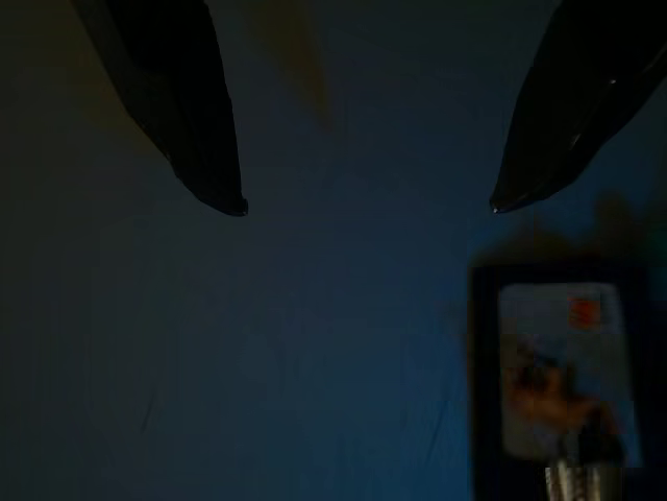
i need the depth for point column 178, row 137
Approximately 77 millimetres.
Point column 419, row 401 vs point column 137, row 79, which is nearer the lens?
Point column 137, row 79.
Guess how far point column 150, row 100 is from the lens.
Approximately 69 millimetres.
